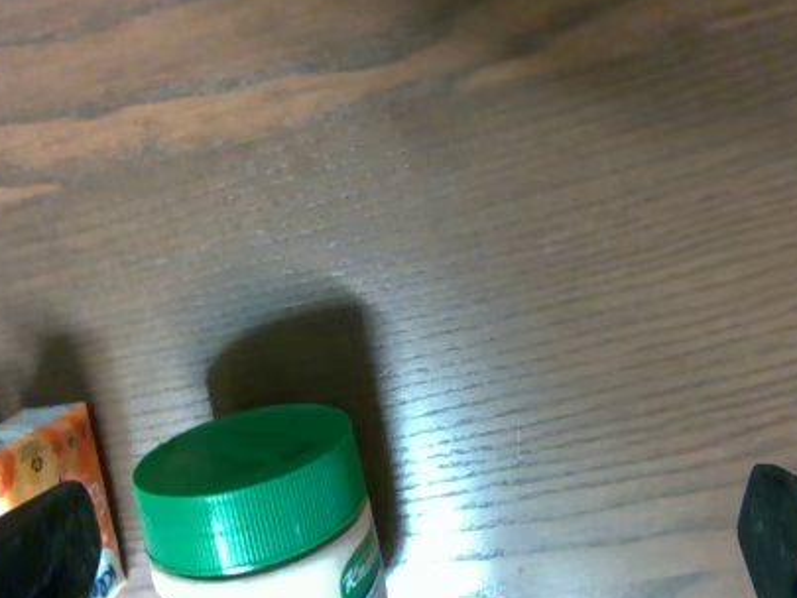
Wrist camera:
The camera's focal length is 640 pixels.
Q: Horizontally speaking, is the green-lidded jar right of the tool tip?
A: No.
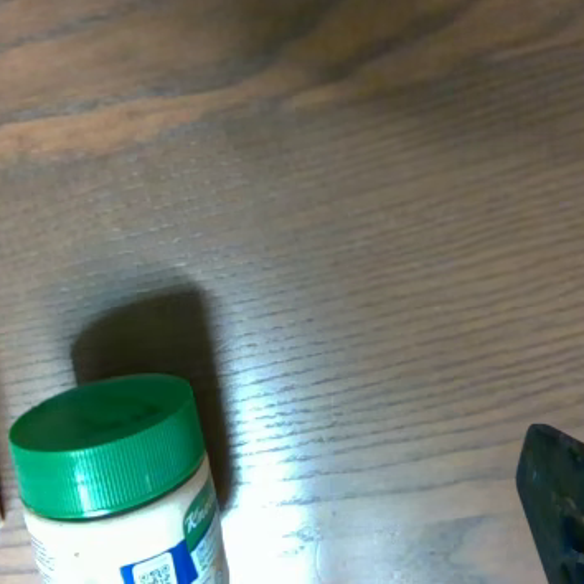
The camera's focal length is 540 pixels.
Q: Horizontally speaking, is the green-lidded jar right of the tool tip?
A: No.
